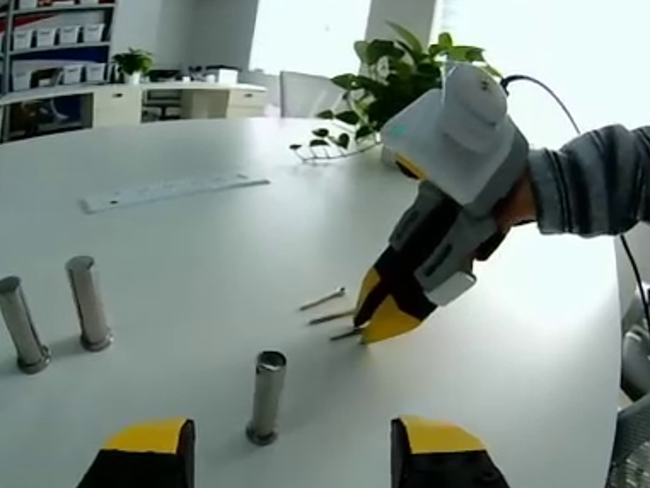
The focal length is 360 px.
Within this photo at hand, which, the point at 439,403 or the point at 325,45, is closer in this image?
the point at 439,403

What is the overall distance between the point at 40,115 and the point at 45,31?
1.287 metres

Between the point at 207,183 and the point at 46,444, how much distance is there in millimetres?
449

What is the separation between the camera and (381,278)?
0.897ft

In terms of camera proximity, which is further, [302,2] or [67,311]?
[302,2]

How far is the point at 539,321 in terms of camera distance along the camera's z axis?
0.357 meters

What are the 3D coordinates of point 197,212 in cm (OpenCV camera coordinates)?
(-16.0, -4.1, 43.4)

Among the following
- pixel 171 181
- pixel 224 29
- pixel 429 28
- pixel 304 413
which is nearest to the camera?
pixel 304 413

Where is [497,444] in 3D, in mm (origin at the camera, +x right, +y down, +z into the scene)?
(124, 135, 202)

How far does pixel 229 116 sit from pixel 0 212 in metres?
2.993

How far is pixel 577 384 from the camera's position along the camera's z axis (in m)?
0.268

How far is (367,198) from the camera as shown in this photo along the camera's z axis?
1.978 feet

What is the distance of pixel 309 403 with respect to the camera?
214mm

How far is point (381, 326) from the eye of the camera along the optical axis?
10.20 inches

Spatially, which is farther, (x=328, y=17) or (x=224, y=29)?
(x=224, y=29)

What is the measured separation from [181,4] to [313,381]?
19.352 ft

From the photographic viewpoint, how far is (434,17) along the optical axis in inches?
89.79

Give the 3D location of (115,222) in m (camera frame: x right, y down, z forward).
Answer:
(-0.244, -0.028, 0.372)

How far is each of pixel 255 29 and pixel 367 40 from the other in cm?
186.5

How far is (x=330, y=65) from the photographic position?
10.646 ft

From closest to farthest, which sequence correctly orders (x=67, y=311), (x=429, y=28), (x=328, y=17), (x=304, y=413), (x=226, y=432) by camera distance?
(x=226, y=432) → (x=304, y=413) → (x=67, y=311) → (x=429, y=28) → (x=328, y=17)

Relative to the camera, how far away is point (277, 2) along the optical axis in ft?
11.576

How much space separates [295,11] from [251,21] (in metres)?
0.780
